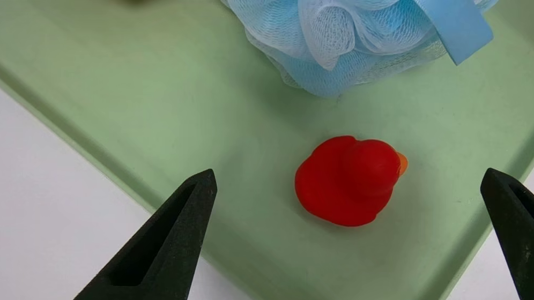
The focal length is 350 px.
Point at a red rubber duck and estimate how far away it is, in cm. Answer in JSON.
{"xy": [351, 170], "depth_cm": 15.8}
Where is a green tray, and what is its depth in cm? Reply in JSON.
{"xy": [141, 76], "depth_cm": 19.5}
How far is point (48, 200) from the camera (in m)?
0.180
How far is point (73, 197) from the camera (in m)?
0.181
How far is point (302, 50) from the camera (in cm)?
14.3
